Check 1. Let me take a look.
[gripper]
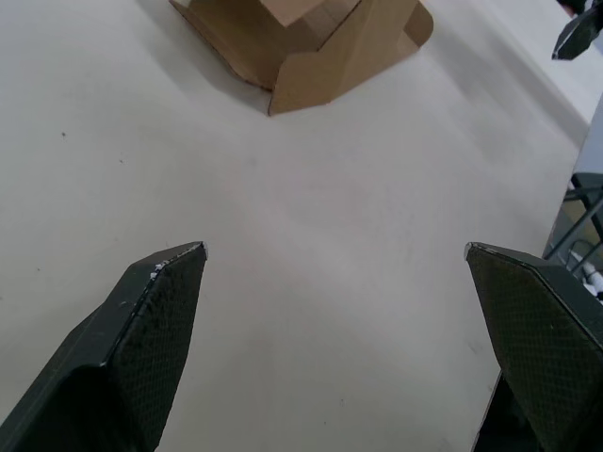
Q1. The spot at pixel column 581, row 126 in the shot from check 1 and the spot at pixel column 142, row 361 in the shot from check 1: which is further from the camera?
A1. The spot at pixel column 581, row 126 in the shot from check 1

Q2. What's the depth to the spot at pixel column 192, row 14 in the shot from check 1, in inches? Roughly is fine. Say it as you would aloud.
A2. Eight inches

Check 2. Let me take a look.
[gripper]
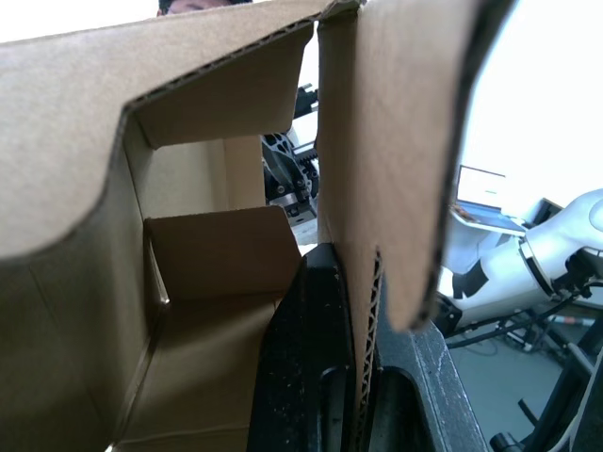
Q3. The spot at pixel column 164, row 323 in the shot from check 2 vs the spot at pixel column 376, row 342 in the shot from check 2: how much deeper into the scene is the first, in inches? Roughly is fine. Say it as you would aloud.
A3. Three inches

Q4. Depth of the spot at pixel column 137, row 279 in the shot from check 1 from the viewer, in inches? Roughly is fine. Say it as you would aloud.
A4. Three inches

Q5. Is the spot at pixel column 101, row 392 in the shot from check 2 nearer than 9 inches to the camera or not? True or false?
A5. True

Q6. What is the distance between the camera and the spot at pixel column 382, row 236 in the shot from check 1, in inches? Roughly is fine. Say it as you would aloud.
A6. Eight inches

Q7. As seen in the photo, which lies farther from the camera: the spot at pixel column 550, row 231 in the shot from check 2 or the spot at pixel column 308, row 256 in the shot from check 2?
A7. The spot at pixel column 550, row 231 in the shot from check 2

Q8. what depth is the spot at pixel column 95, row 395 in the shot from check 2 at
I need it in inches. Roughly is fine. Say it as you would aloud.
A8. Four inches

